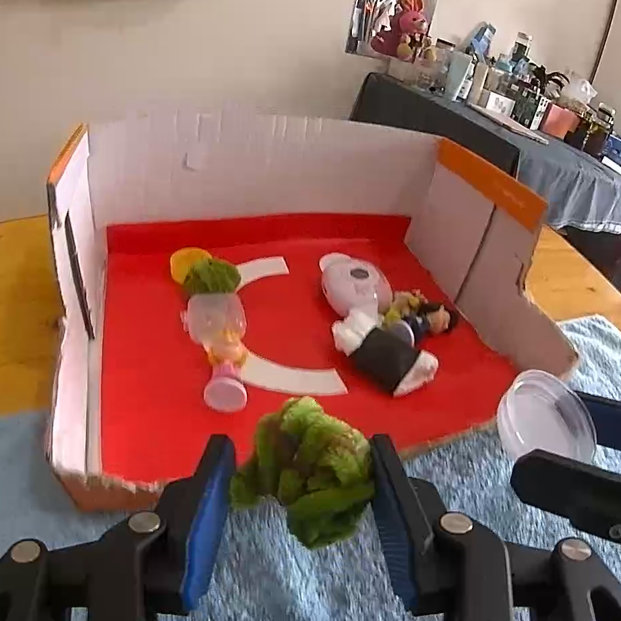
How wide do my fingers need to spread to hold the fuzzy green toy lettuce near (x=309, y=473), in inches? Best guess: 1.4 in.
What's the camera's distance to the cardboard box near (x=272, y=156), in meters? The depth is 0.285 m.
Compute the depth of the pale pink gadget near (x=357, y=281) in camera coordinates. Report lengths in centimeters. I'd estimate 27.5 cm.
